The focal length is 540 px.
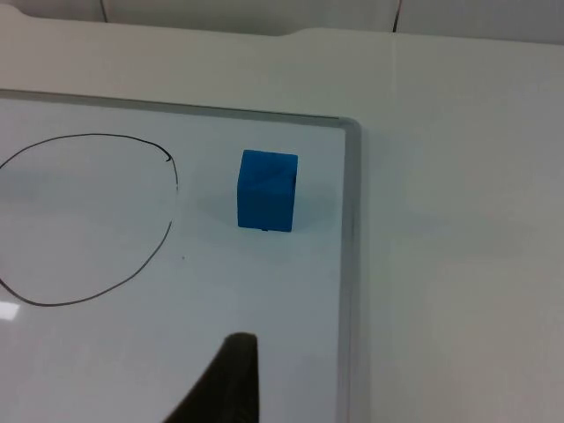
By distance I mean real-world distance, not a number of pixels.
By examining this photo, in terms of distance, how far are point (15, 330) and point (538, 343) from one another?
0.400 m

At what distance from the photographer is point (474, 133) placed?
22.86 inches

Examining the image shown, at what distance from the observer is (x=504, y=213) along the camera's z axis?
50.5 cm

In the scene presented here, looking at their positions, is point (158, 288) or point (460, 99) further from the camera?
point (460, 99)

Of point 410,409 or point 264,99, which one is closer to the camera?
point 410,409

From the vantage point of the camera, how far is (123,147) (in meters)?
0.549

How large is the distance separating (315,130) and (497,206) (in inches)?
7.76

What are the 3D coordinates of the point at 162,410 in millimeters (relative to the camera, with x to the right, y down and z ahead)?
(-82, 127, 374)

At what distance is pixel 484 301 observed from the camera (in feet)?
1.448

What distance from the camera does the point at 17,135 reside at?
1.826 ft

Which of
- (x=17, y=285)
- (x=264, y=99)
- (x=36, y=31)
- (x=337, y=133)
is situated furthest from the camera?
(x=36, y=31)

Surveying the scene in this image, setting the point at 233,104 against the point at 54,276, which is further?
the point at 233,104

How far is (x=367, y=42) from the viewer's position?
0.696m

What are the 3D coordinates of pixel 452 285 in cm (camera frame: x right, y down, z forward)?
(14.3, 5.0, 45.1)

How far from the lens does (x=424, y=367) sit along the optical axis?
402mm

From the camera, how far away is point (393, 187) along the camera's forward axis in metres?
0.525

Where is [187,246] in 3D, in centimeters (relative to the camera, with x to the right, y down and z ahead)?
(-8.2, 1.7, 46.7)

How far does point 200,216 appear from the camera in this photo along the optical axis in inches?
19.30

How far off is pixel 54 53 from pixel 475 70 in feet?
1.688

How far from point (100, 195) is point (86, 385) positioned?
189 mm

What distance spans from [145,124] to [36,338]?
257 mm

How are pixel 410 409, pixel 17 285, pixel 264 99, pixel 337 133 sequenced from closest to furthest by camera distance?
pixel 410 409 < pixel 17 285 < pixel 337 133 < pixel 264 99

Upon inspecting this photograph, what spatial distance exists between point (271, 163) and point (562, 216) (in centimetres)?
27.7
